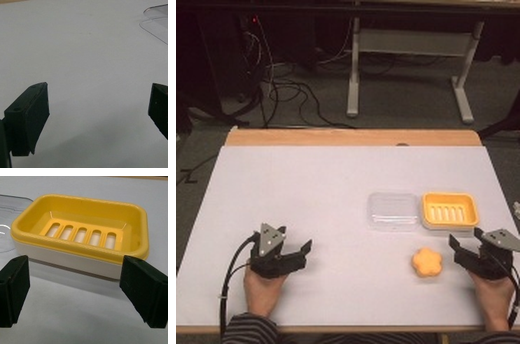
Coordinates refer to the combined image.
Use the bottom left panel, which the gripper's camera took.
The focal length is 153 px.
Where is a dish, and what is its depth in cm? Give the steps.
Location: (71, 251)
Opposite edges: (12, 224), (148, 245)
Size in pixels = √((148 − 12)² + (245 − 224)²) = 138 px
Real size ≈ 12.6 cm
Distance from the camera = focal length × real size ÷ size in pixels = 153 × 12.6 ÷ 138 = 14.0 cm
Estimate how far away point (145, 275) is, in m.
0.073
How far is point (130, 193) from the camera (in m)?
0.278
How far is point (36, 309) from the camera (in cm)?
12.8
